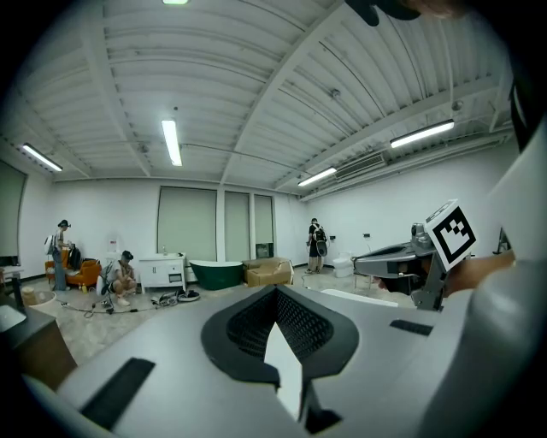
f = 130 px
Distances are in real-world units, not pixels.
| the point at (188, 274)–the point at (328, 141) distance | 4.3 metres |
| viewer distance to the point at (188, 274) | 2.7 metres |
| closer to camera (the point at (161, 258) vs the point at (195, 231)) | the point at (161, 258) |
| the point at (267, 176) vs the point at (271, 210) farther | the point at (271, 210) |
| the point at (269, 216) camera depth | 4.3 metres |
